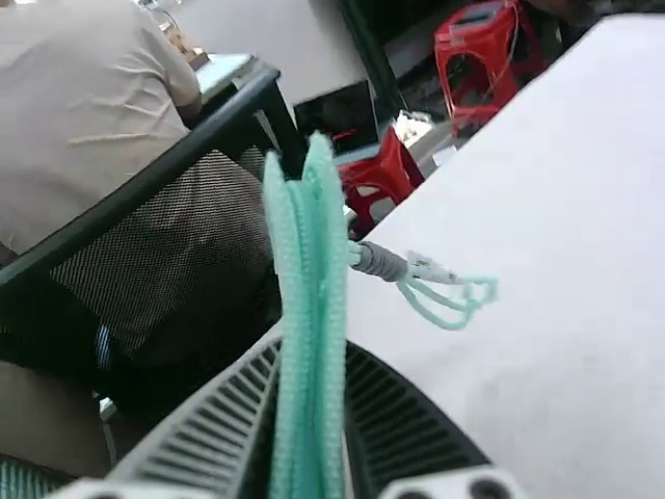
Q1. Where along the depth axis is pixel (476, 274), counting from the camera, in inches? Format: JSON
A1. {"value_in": 16}

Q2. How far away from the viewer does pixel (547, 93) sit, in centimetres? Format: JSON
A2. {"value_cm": 57}

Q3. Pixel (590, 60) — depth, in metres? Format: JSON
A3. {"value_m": 0.58}

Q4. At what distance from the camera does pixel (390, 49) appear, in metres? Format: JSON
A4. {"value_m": 2.40}

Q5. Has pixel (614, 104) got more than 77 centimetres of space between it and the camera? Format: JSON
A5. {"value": false}

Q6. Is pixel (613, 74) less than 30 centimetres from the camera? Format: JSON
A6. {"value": false}

